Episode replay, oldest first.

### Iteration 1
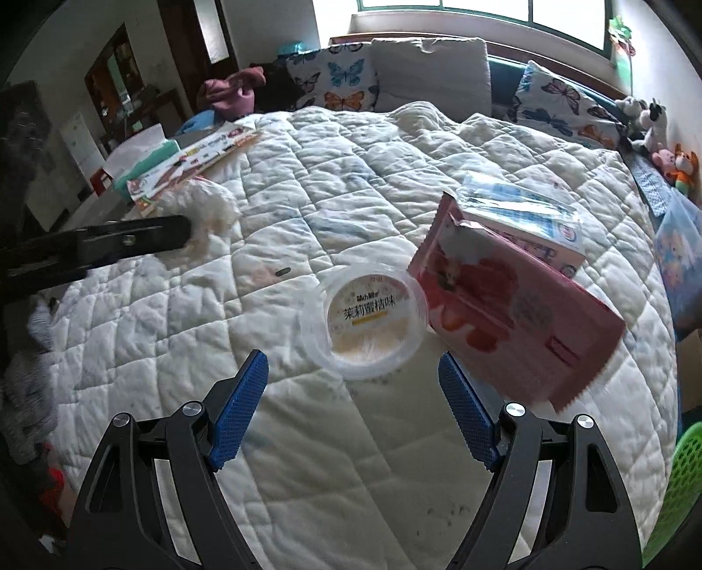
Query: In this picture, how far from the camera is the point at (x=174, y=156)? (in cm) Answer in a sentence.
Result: Its depth is about 40.8 cm.
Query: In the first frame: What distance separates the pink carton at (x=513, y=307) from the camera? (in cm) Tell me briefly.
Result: 11.6 cm or so.

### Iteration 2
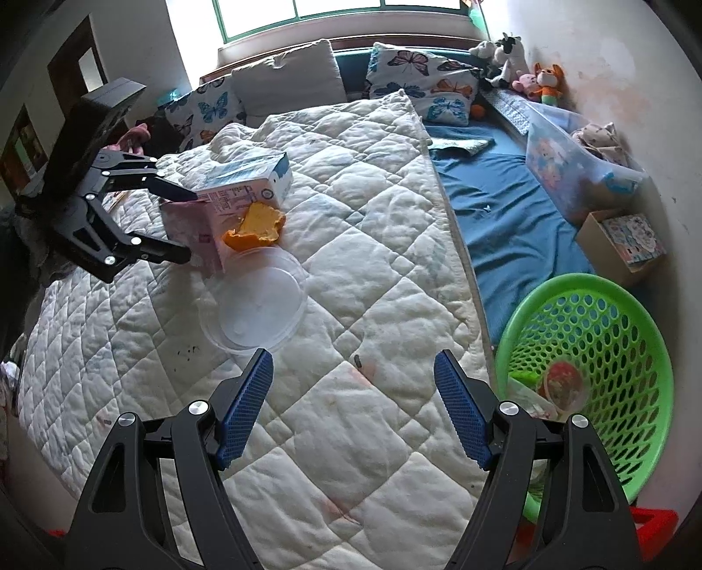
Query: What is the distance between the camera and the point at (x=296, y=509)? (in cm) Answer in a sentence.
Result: I'd estimate 12.1 cm.
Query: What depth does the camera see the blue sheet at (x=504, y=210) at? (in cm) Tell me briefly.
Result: Somewhere near 67.8 cm.
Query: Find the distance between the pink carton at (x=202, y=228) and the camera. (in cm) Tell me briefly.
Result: About 21.2 cm.
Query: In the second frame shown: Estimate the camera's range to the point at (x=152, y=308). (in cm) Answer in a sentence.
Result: It's 23.0 cm away.
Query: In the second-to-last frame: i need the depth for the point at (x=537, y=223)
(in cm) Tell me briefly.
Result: 15.9 cm.

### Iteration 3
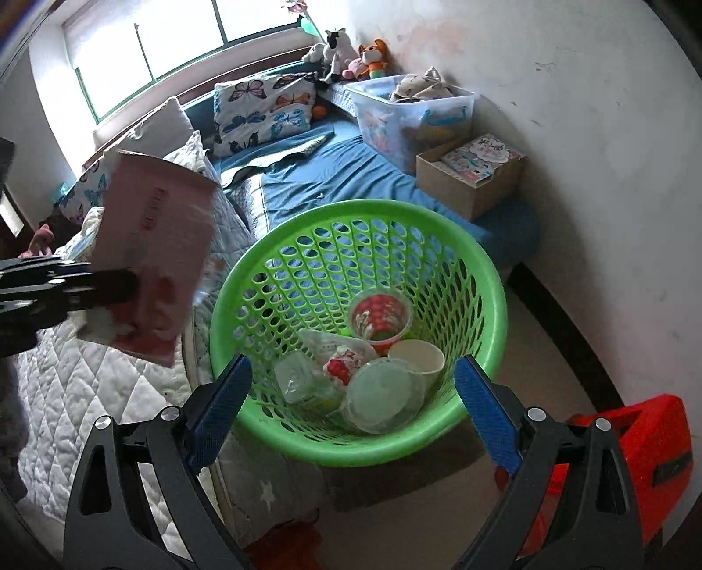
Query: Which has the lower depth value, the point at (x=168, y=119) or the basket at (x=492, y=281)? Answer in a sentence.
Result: The basket at (x=492, y=281) is in front.
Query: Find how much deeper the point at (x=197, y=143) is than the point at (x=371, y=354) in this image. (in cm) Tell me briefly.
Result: By about 11.9 cm.
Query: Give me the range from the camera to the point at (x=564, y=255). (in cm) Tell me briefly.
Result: Depth: 60.7 cm.
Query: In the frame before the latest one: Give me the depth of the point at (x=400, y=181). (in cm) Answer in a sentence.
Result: It's roughly 28.8 cm from the lens.
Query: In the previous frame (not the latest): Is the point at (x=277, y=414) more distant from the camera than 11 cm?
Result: yes
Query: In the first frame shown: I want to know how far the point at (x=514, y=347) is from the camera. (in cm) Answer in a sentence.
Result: That's 11.6 cm.
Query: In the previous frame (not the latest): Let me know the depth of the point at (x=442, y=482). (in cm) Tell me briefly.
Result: Around 12.3 cm.
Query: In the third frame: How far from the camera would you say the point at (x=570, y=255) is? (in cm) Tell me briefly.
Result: Around 58.5 cm.
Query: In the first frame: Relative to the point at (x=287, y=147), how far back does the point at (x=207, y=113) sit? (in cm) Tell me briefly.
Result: Looks like 83.7 cm.
